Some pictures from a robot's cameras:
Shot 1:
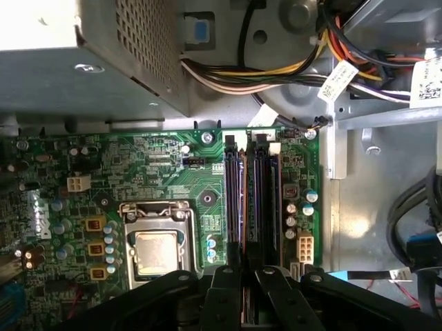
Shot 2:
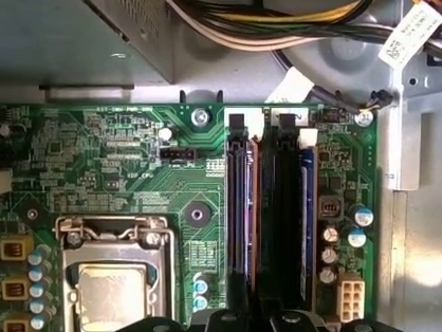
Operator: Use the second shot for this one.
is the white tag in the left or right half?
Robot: right
